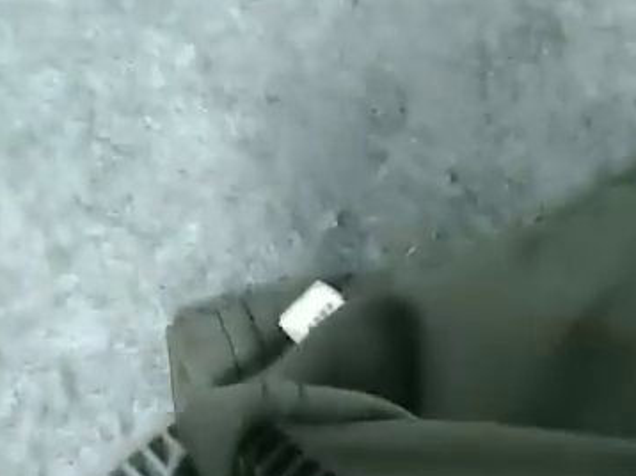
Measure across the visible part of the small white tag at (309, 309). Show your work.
Real size ≈ 1.7 cm
Edges: (284, 333), (334, 287)
Apparent size = √((334 - 284)² + (333 - 287)²) = 68 px
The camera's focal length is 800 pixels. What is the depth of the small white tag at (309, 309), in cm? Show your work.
Distance from the camera = focal length × real size / apparent size = 800 × 1.7 / 68 = 20.0 cm
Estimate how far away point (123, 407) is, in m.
0.202
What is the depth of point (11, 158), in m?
0.196
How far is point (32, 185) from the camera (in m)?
0.197
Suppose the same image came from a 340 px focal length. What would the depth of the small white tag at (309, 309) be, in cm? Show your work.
Distance from the camera = focal length × real size / apparent size = 340 × 1.7 / 68 = 8.5 cm
